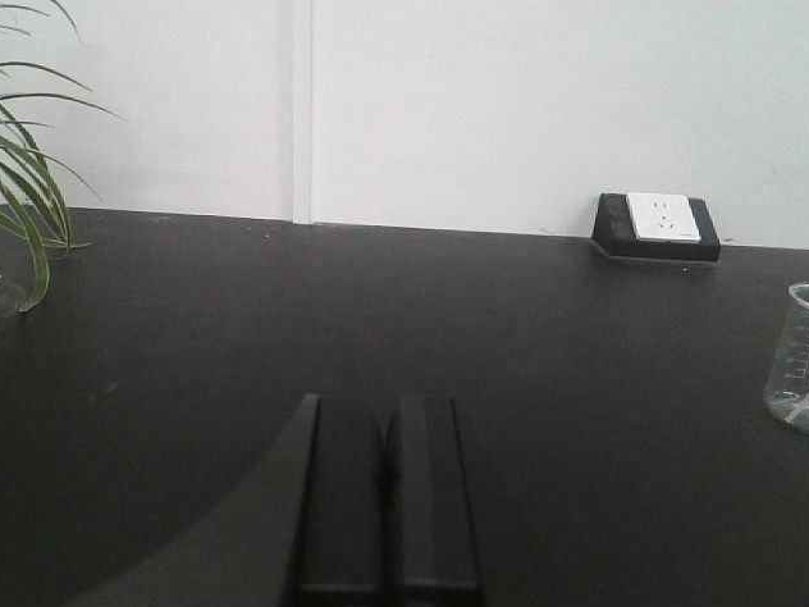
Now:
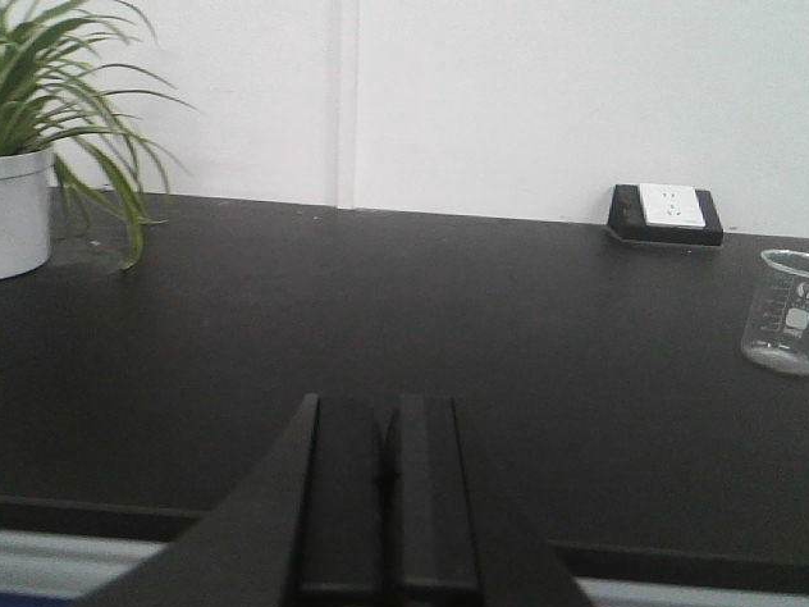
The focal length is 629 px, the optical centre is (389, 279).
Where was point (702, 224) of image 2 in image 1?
[697, 238]
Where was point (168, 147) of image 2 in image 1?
[95, 156]
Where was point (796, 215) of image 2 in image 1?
[796, 225]
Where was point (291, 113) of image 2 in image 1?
[236, 116]
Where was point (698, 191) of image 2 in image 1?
[691, 200]
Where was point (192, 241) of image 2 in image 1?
[114, 270]
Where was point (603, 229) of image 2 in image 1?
[588, 244]
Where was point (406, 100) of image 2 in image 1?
[367, 101]
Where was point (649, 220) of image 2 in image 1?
[639, 234]
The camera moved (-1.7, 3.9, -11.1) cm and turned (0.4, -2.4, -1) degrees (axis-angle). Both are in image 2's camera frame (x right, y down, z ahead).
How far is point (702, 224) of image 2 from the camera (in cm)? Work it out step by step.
In image 1: (697, 238)
Lens distortion: small
With the camera's turn undone = (697, 238) rotated by (-0.4, 2.4, 1) degrees = (731, 247)
Parallax in x = 731 - 702 = 29 px
Pixels from centre = 731 - 389 = 342 px
Depth = (focal length * move right - pixels from centre * move ahead) / parallax = (629 * (-1.7) - 342 * (-11.1)) / 29 = (-1069.3 - (-3796.2)) / 29 = 2726.9 / 29 = 94.0 cm
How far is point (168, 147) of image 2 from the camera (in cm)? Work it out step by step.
In image 1: (95, 156)
Lens distortion: small
With the camera's turn undone = (95, 156) rotated by (-0.4, 2.4, 1) degrees = (129, 158)
Parallax in x = 129 - 168 = -39 px
Pixels from centre = 129 - 389 = -260 px
Depth = (focal length * move right - pixels from centre * move ahead) / parallax = (629 * (-1.7) - (-260) * (-11.1)) / (-39) = (-1069.3 - 2886) / (-39) = -3955.3 / (-39) = 101.4 cm
